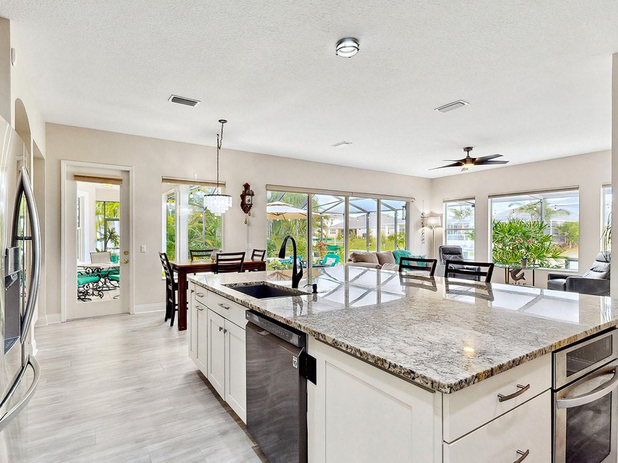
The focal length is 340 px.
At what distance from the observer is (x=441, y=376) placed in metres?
0.94

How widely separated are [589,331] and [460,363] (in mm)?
751

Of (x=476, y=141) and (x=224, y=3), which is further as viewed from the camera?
(x=476, y=141)

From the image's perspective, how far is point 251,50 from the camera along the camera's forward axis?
2.71m

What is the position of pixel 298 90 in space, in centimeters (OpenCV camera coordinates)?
(-12, -145, 354)

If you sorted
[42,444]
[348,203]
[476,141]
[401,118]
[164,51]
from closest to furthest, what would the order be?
1. [42,444]
2. [164,51]
3. [401,118]
4. [476,141]
5. [348,203]

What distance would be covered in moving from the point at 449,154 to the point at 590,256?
3127 mm

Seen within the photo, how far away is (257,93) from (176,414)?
9.93 feet

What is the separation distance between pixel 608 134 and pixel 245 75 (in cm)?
537

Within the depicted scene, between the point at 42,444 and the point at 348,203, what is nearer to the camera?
the point at 42,444

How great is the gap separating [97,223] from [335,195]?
4605 millimetres

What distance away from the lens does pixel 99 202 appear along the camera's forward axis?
490 cm

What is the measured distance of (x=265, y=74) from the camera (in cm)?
316

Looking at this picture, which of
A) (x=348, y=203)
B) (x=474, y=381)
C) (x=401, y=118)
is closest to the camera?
(x=474, y=381)

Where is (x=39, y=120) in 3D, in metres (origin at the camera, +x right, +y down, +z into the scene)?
(-3.23, -1.33, 3.84)

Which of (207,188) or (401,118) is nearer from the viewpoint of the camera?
(401,118)

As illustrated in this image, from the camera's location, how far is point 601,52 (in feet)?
9.65

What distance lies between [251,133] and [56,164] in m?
2.69

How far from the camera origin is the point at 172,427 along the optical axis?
214 centimetres

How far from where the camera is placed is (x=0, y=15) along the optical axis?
85.1 inches

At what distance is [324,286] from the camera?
2.41 meters

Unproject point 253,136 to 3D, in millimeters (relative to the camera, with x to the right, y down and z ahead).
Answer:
(-874, -1450, 5177)

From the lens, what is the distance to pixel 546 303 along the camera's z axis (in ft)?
6.37
